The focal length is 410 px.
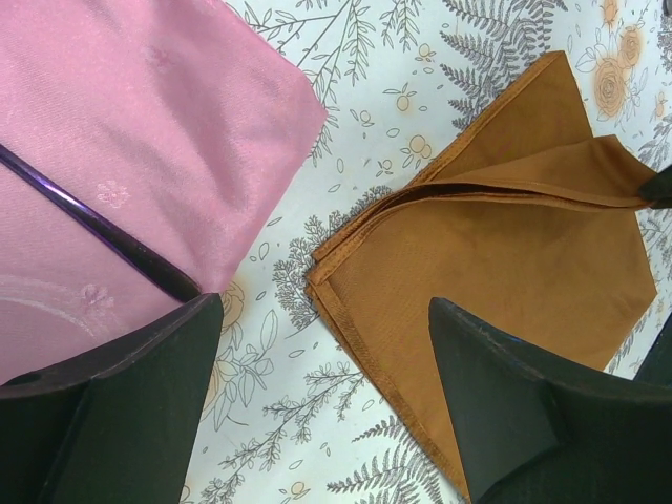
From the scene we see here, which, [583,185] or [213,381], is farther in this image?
[583,185]

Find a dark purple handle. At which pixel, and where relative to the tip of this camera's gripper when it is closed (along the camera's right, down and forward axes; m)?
(95, 226), offset (-0.092, -0.030, 0.014)

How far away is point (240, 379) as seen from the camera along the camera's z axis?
0.662ft

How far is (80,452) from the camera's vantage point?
0.218 ft

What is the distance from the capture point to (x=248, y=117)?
0.17m

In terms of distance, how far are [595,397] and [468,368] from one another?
0.05 meters

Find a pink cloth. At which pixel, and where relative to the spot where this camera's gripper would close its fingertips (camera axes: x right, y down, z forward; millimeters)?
(158,126), offset (-67, -70, 15)

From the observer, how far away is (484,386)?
0.322 feet

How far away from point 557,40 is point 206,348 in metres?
0.30

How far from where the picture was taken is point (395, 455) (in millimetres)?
253

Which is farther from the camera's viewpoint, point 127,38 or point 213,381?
point 213,381

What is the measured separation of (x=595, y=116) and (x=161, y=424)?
0.36m

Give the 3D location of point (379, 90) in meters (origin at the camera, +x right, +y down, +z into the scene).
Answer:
(0.028, -0.088, 0.220)

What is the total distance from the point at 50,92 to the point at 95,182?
3.5cm

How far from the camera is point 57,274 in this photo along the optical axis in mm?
159

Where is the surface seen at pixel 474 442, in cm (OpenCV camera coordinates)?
(3.8, 4.8, 10.5)

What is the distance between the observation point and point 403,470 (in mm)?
258

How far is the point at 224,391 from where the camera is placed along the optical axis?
19.8 centimetres

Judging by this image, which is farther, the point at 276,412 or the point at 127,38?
the point at 276,412
